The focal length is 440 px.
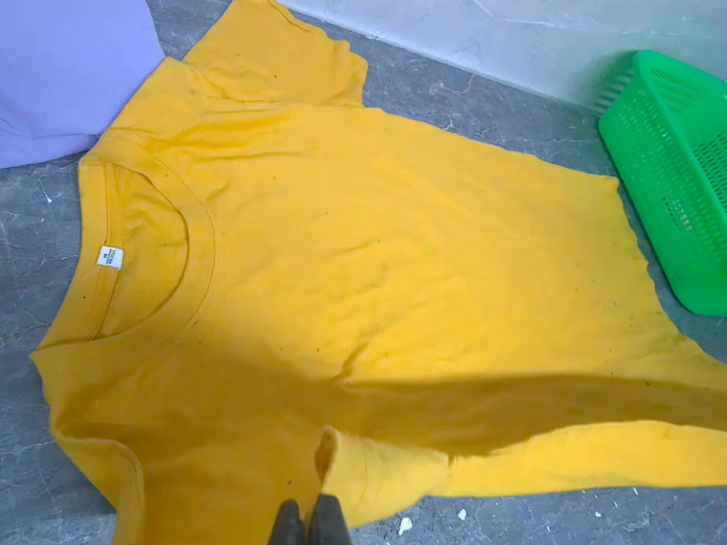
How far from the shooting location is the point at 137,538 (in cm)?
22.6

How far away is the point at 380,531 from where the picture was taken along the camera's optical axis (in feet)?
1.03

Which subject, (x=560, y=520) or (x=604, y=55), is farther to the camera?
(x=604, y=55)

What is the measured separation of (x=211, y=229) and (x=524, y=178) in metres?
0.40

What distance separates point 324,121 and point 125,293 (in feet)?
0.86

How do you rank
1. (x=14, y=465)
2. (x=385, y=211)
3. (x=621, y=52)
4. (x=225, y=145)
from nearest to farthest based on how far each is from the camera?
(x=14, y=465), (x=225, y=145), (x=385, y=211), (x=621, y=52)

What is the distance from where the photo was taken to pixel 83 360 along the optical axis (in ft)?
0.85

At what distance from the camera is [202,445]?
27.7cm

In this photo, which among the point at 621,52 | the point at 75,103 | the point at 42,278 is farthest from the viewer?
the point at 621,52

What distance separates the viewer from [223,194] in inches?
14.51

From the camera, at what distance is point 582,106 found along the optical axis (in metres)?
0.73

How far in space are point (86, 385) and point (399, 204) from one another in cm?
31.7

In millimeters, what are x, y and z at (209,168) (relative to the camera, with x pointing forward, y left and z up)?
(372, 135, 85)

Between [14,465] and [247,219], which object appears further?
[247,219]

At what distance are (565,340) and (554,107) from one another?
0.36m

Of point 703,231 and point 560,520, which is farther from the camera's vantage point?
point 703,231

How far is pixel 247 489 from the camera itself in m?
0.28

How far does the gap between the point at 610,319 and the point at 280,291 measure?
38.4 centimetres

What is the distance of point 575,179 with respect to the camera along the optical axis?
62.8 cm

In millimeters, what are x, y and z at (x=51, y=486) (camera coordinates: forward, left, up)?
(234, 180, -115)

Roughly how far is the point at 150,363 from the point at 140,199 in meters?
0.12

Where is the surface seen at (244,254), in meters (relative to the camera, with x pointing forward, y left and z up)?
(0.354, 0.099, 0.014)

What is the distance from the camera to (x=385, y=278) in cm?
41.0
